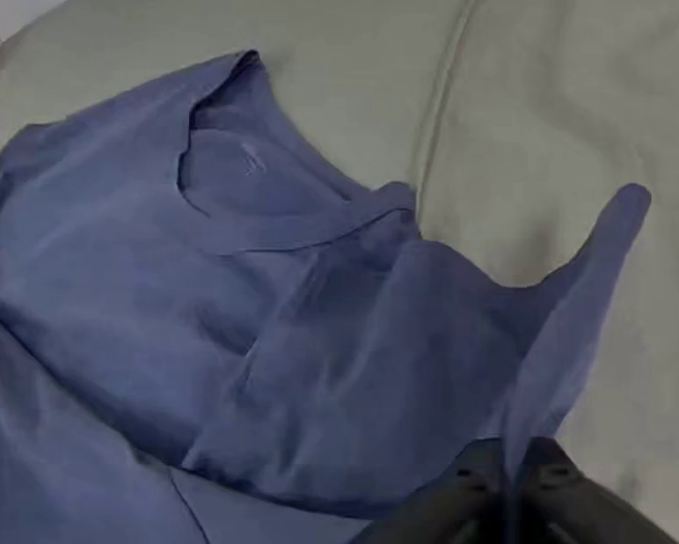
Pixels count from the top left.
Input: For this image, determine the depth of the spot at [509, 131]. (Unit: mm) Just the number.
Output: 234
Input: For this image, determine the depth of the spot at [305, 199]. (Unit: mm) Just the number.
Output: 254
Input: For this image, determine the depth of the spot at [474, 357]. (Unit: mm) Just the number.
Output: 179
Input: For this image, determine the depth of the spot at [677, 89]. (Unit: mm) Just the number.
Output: 210
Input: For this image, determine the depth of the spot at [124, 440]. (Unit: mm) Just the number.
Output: 234
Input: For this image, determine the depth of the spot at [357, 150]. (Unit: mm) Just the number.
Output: 265
